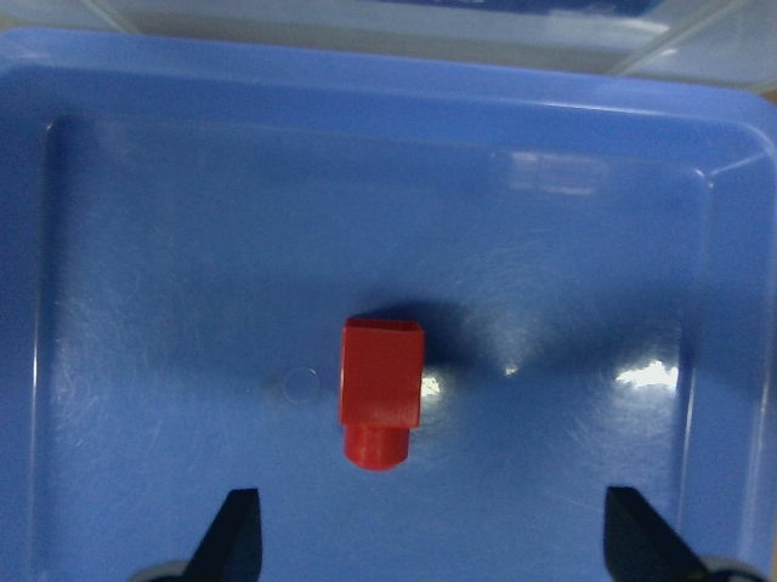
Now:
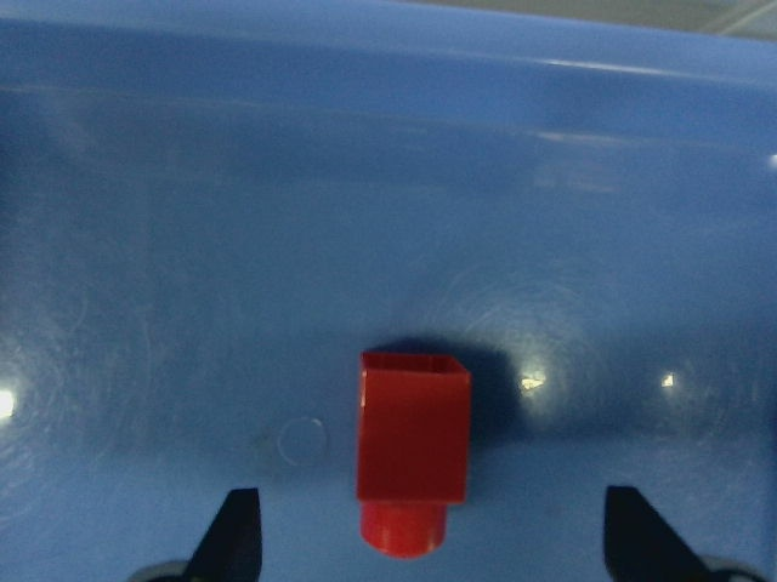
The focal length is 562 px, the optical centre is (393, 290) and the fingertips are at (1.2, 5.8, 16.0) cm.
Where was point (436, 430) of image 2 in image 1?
[399, 372]
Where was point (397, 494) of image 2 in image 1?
[370, 421]
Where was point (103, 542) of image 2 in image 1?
[150, 459]
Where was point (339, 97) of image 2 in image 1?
[338, 122]
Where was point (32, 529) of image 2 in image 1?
[96, 447]
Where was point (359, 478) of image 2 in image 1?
[342, 411]
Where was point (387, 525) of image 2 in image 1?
[364, 444]
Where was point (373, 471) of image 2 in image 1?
[351, 401]
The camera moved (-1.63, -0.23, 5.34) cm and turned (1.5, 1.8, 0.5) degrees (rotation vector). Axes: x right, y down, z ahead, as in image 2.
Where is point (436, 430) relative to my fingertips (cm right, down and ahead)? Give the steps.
In image 1: (399, 372)
Lens distortion: small
With the camera's turn undone = (399, 372) rotated by (-1.5, -1.8, -0.5) degrees = (382, 387)
Shift in x = 382 - 436 = -54 px
Pixels from centre = 382 - 393 = -11 px
Depth = (focal length · move right - pixels from centre · move ahead) / shift = (562 · (-1.63) - (-11) · 5.34) / (-54) = (-916.06 - (-58.74)) / (-54) = -857.32 / (-54) = 15.9 cm
Right of the camera = (x - centre x) · depth / focal length = (436 - 393) · 15.9 / 562 = 1.2 cm
Down from the camera = (y - centre y) · depth / focal length = (430 - 290) · 15.9 / 562 = 4.0 cm
Offset = (right, down, depth) - fingertips = (1.2, 4.0, 15.9) - (1.2, 5.8, 16.0) = (0.0, -1.8, -0.1) cm
If I closed now, would that point be between the fingertips? no
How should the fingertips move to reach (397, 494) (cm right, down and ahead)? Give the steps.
In image 1: (370, 421)
Lens distortion: small
With the camera's turn undone = (370, 421) rotated by (-1.5, -1.8, -0.5) degrees = (353, 437)
Shift in y = 437 - 494 = -57 px
Pixels from centre = 437 - 290 = 147 px
Depth = (focal length · move down - pixels from centre · move ahead) / shift = (562 · (-0.23) - 147 · 5.34) / (-57) = (-129.26 - 784.98) / (-57) = -914.24 / (-57) = 16.0 cm
Right of the camera = (x - centre x) · depth / focal length = (397 - 393) · 16.0 / 562 = 0.1 cm
Down from the camera = (y - centre y) · depth / focal length = (494 - 290) · 16.0 / 562 = 5.8 cm
Offset = (right, down, depth) - fingertips = (0.1, 5.8, 16.0) - (1.2, 5.8, 16.0) = (-1.1, 0.0, 0.0) cm
If I closed now, would that point be between the fingertips? yes
